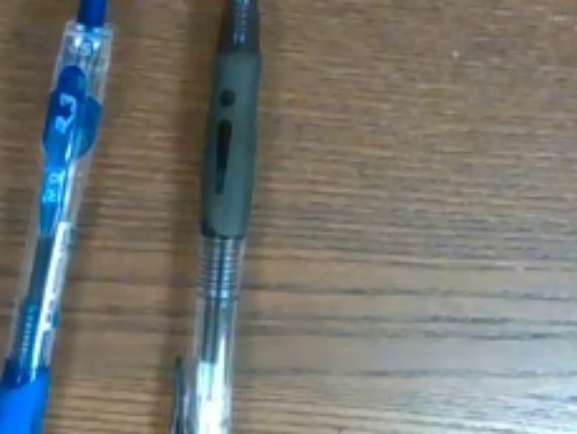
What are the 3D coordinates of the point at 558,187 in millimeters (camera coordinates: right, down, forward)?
(62, -7, 205)

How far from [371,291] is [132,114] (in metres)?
0.071

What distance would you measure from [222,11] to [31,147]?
0.052 m

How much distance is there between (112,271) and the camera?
0.615ft

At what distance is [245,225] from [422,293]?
0.160 feet

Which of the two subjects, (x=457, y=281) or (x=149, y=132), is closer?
(x=149, y=132)

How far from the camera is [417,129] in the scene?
195 millimetres

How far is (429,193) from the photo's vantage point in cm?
19.9

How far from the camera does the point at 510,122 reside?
0.199 meters

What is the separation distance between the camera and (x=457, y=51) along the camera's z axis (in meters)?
0.193

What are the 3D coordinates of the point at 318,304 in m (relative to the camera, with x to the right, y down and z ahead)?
(0.006, 0.021, 0.199)

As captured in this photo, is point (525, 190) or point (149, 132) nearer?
point (149, 132)

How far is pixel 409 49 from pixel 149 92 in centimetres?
5.9

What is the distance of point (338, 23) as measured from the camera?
0.186 m

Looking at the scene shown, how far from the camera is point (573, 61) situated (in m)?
0.199

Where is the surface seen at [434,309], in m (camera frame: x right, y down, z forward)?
(0.034, 0.022, 0.205)

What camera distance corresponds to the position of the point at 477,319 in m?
0.208

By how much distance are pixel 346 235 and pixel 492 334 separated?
45 mm

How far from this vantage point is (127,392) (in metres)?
0.194
